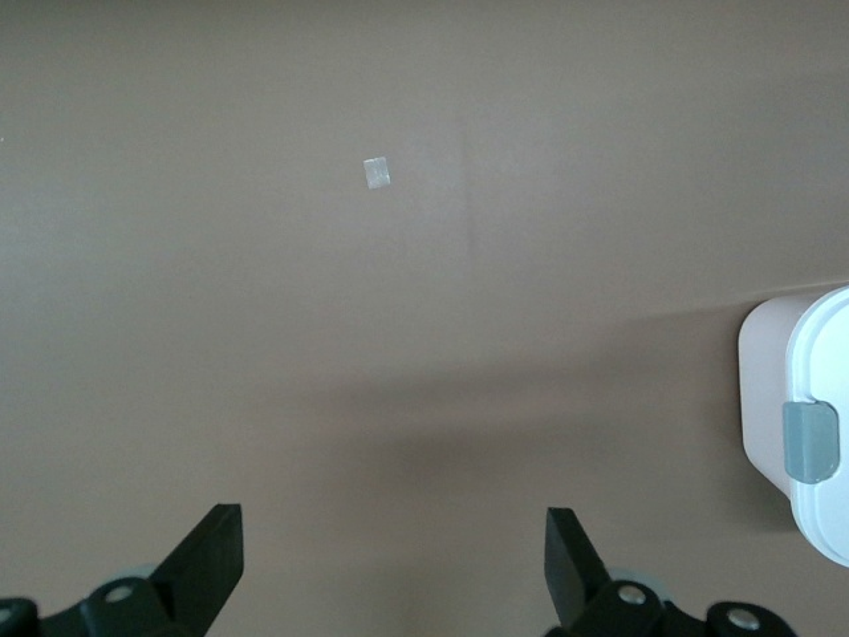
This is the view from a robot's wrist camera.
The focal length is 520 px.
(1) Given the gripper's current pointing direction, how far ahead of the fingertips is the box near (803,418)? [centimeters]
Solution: 23 cm
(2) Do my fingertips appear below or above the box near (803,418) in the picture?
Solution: below
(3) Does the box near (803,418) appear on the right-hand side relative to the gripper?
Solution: yes
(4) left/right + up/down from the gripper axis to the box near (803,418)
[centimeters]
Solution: 30 cm to the right, 3 cm down
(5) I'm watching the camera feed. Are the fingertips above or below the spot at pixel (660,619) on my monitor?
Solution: above
